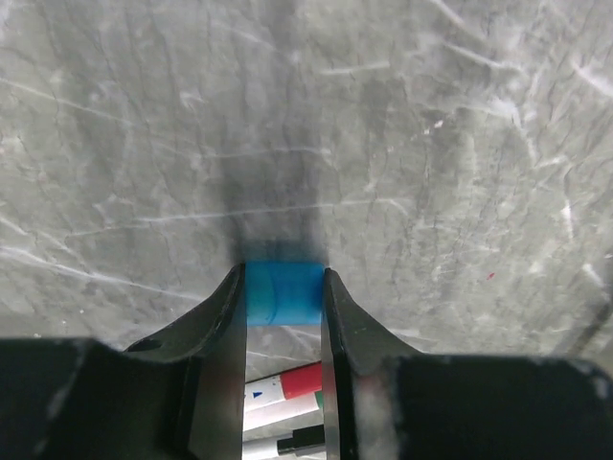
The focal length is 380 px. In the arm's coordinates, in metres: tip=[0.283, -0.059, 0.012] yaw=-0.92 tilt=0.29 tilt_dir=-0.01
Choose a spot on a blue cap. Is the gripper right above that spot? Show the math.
Blue cap: at (283, 294)
Spot straight below the gripper: (290, 277)
Gap right in the image ≈ -0.004 m
Gap up in the image ≈ -0.001 m
Image right, in the arm's axes = (cos(yaw), sin(yaw)) = (cos(-0.92), sin(-0.92)) = (0.606, -0.796)
Image up, in the arm's axes = (-sin(yaw), cos(yaw)) = (0.796, 0.606)
Move = gap right × image right + gap up × image up = -0.004 × (0.606, -0.796) + (-0.001) × (0.796, 0.606) = (-0.003, 0.003) m
New position = tip + move = (0.283, -0.059) + (-0.003, 0.003) = (0.280, -0.056) m
Length of the move = √((-0.003)² + 0.003²) = 0.004 m
Lined up (within 0.02 m)? 0.004 < 0.02, so yes
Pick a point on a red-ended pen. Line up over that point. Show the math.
Red-ended pen: at (287, 383)
Spot straight below the gripper: (290, 277)
Gap right in the image ≈ -0.004 m
Gap up in the image ≈ -0.074 m
Image right, in the arm's axes = (cos(yaw), sin(yaw)) = (cos(-0.92), sin(-0.92)) = (0.606, -0.796)
Image up, in the arm's axes = (-sin(yaw), cos(yaw)) = (0.796, 0.606)
Move = gap right × image right + gap up × image up = -0.004 × (0.606, -0.796) + (-0.074) × (0.796, 0.606) = (-0.061, -0.042) m
New position = tip + move = (0.283, -0.059) + (-0.061, -0.042) = (0.222, -0.101) m
Length of the move = √((-0.061)² + (-0.042)²) = 0.074 m
Lined up to begin with (within 0.02 m)? 0.074 ≥ 0.02, so no
